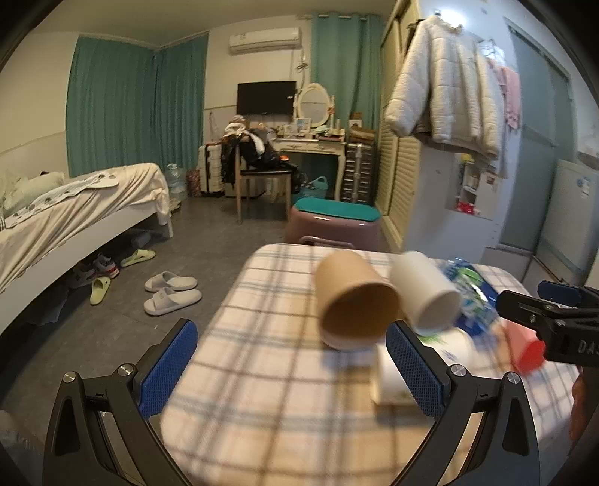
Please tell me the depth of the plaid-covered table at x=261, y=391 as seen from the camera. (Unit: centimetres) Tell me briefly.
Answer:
Close to 18.0cm.
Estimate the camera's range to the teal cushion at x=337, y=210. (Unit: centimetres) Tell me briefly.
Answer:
Maybe 79.9cm.
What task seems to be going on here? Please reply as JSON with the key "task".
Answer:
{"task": "picking up or sorting the cups on the table with grippers"}
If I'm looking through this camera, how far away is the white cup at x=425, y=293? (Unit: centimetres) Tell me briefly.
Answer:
Estimated at 17.4cm.
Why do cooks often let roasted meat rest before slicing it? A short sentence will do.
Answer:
Resting helps the meat hold on to its juices when it is cut.
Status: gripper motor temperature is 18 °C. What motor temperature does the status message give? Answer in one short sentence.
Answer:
The gripper motor temperature is 18 °C.
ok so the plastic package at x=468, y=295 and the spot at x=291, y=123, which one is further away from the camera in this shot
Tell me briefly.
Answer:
The spot at x=291, y=123 sits farther back.
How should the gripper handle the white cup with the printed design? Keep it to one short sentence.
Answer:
Grip it gently by its sides so that it doesn't get crushed or roll away.
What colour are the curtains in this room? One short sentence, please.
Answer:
The curtains are teal green.
